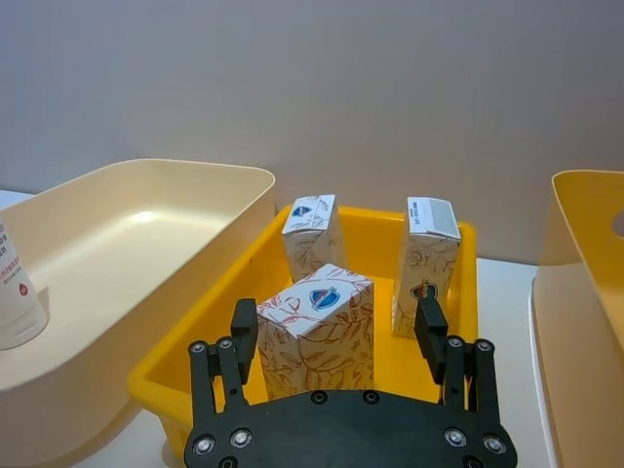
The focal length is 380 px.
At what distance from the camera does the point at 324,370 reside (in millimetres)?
208

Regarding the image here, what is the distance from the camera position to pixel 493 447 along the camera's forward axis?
107mm

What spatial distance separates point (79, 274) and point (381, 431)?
0.419 m

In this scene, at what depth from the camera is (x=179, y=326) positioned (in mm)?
240

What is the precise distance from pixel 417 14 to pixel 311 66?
11.1 cm

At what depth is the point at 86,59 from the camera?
1.579ft

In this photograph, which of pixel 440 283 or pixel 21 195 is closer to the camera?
pixel 440 283

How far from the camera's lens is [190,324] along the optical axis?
242 millimetres

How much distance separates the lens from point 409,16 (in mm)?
338

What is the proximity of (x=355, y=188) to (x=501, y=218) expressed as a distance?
0.158 metres

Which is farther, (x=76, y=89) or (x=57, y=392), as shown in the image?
(x=76, y=89)

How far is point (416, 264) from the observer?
27.7 cm

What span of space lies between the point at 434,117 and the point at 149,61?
335 millimetres

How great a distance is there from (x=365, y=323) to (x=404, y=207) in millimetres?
233

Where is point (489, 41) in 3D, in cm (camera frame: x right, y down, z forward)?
(15.2, -16.6, 32.7)

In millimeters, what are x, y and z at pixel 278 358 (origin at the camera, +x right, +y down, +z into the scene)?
(-19, 66, 202)

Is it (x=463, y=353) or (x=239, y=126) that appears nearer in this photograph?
(x=463, y=353)

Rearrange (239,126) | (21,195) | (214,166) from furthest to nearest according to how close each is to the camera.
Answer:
1. (21,195)
2. (214,166)
3. (239,126)

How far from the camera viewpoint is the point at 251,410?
117 millimetres

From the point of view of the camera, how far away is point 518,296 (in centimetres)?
36.4

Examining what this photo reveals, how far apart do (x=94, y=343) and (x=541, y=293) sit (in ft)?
1.062

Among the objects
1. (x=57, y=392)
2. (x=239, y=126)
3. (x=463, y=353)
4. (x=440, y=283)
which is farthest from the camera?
(x=239, y=126)

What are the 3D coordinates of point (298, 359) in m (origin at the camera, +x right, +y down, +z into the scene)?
(-0.007, 0.062, 0.189)
